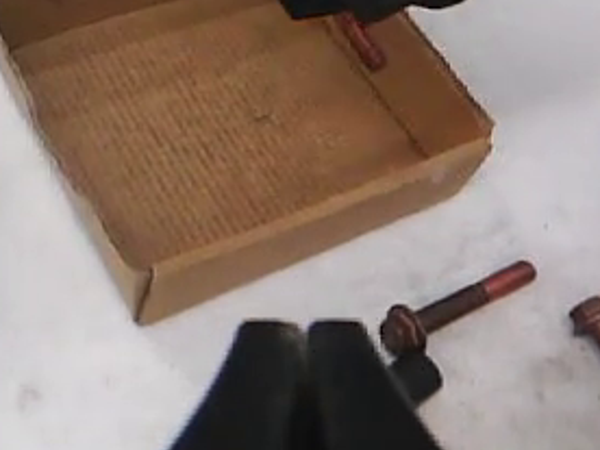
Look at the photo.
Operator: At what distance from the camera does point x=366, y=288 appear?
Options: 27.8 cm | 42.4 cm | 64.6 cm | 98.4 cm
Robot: 42.4 cm
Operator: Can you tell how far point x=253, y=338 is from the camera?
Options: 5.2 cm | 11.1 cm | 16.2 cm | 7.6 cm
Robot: 11.1 cm
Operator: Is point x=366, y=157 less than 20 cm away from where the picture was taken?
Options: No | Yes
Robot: No
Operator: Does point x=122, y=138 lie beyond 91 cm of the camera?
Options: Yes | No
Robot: No
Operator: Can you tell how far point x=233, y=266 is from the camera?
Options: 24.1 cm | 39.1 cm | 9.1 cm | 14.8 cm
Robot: 39.1 cm
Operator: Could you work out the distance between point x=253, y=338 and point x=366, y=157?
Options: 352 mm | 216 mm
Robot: 352 mm
